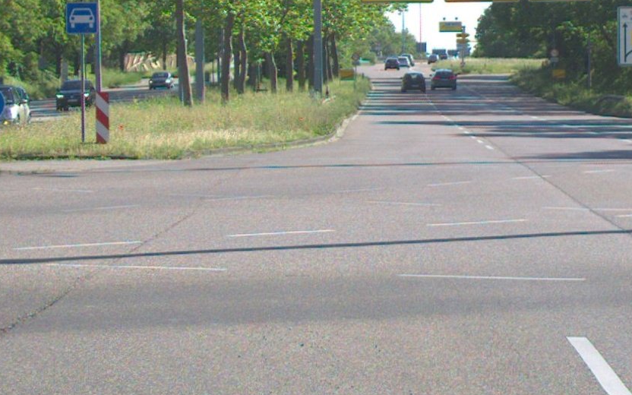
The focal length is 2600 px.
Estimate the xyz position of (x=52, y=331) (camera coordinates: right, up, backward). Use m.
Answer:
(-1.62, -0.82, -16.11)

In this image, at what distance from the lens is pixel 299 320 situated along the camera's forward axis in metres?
16.7

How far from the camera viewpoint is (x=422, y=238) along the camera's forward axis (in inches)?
994

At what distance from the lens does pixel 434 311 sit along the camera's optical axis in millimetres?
17288

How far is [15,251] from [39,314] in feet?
20.7

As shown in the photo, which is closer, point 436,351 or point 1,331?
point 436,351

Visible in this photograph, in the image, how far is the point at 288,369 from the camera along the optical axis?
13957 millimetres

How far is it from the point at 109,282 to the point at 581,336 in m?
5.06

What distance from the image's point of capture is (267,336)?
15618mm

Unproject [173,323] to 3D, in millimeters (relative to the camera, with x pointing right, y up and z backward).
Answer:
(-902, -794, -16550)

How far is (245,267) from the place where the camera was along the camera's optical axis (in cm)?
2116

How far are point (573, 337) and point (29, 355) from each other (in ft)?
11.0

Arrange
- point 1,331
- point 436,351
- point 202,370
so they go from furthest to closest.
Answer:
point 1,331, point 436,351, point 202,370

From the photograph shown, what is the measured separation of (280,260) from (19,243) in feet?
11.2

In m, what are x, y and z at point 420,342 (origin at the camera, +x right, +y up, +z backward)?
(0.62, -0.85, -15.40)

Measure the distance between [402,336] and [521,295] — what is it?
3.08m

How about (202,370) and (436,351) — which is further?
(436,351)

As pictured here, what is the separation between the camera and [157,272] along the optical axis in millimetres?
20464

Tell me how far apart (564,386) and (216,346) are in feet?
8.65

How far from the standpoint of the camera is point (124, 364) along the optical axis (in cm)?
1422

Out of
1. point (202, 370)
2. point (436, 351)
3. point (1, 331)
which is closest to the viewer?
point (202, 370)

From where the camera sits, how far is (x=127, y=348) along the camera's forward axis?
15035 mm
